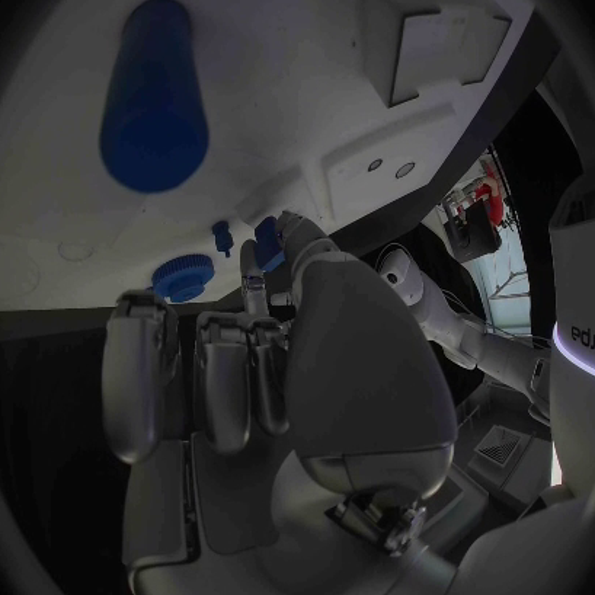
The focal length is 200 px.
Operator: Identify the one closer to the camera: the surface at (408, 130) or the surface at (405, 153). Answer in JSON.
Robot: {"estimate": "surface at (408, 130)"}
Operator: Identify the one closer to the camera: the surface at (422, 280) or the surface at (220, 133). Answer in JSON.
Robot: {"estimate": "surface at (220, 133)"}
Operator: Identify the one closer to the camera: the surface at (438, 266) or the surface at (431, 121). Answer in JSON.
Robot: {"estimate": "surface at (431, 121)"}
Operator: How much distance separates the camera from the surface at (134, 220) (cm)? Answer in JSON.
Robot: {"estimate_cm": 8.7}
